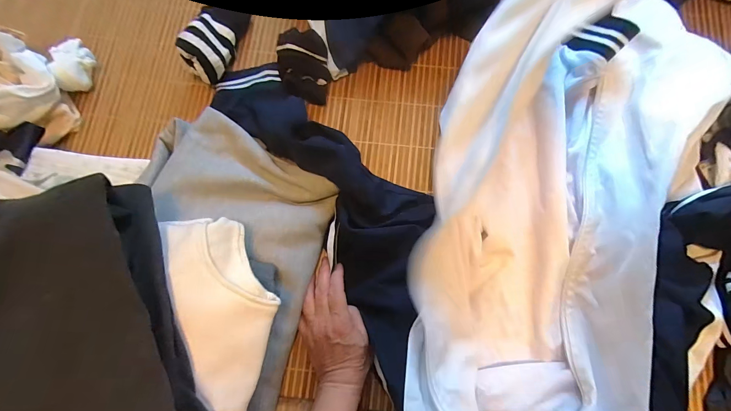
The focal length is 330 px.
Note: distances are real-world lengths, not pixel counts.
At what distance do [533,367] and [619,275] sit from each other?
146mm

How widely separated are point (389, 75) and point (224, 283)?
1.239ft

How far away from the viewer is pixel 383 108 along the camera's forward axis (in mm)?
493

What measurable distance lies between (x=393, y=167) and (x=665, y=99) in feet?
1.148

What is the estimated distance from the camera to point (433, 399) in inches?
13.64

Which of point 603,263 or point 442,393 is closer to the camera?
point 442,393

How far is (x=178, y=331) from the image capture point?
0.275 meters

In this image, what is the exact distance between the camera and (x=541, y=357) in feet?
1.292

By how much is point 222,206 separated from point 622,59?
0.569 meters

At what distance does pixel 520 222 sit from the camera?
0.446 metres

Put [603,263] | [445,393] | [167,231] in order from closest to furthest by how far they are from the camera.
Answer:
[167,231]
[445,393]
[603,263]

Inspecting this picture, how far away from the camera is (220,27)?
0.486 m

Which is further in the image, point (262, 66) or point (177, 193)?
point (262, 66)

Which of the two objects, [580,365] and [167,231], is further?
[580,365]

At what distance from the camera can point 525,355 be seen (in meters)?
0.405

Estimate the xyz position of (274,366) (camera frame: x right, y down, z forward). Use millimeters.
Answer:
(-108, 191, 387)

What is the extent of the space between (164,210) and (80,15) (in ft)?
1.436

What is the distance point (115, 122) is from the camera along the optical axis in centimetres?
50.0

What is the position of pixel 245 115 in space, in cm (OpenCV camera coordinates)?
(-16.2, -12.2, 44.2)

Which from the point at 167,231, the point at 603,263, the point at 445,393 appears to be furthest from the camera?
the point at 603,263

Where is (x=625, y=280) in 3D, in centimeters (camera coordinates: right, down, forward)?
(29.2, 8.4, 36.6)

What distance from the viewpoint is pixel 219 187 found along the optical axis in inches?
15.59

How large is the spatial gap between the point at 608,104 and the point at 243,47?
1.813 ft
